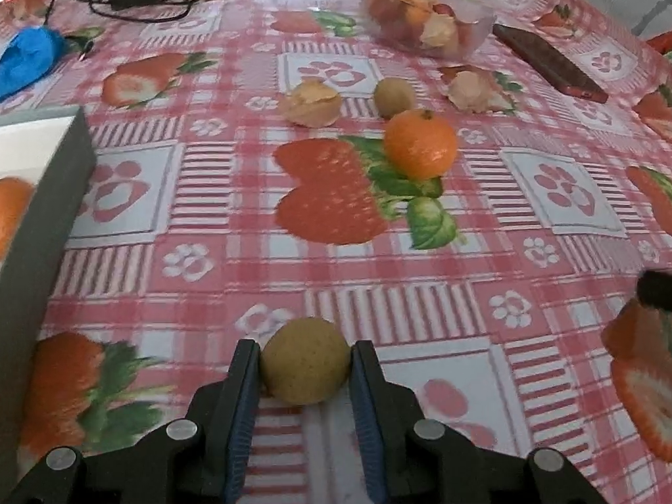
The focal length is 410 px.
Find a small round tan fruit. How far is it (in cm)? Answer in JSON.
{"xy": [305, 361], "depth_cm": 10.6}
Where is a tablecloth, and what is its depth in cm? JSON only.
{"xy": [511, 212], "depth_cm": 18.2}
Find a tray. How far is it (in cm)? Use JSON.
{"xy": [50, 225], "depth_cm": 13.8}
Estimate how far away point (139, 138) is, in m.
0.204
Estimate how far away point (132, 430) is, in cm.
10.9
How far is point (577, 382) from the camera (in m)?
0.124
